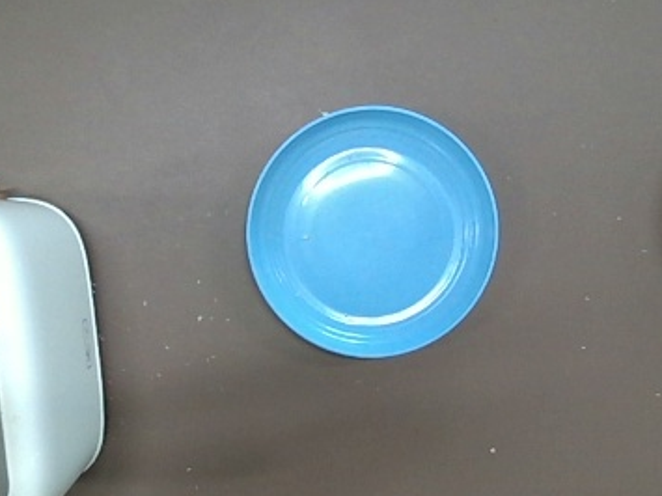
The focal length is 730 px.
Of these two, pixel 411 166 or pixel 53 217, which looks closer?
pixel 53 217

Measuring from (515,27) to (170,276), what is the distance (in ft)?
1.14

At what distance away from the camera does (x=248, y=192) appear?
0.59 metres

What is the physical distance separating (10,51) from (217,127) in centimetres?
17.7

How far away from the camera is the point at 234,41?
58.1cm

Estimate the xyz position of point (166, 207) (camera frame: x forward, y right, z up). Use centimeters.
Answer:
(58.2, -13.4, 3.3)

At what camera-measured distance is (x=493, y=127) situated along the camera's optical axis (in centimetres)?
60.2

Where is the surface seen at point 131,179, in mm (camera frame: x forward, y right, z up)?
(578, -162, 55)

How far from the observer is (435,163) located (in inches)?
23.02

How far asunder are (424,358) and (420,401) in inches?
1.43

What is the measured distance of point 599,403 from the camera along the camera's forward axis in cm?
62.1

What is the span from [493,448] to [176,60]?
0.41 meters

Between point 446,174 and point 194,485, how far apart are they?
330mm

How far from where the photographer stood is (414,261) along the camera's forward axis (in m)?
0.59

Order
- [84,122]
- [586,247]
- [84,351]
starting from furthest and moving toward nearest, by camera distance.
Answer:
[586,247], [84,122], [84,351]

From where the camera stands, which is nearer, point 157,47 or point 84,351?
point 84,351

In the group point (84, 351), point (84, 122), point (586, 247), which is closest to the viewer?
point (84, 351)

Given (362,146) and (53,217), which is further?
(362,146)

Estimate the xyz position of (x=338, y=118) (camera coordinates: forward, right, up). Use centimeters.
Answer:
(56.8, 0.5, 10.1)

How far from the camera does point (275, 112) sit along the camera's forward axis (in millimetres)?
586

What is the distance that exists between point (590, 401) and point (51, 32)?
0.54 metres

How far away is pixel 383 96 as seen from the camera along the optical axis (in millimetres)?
593

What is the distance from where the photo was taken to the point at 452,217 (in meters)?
0.59
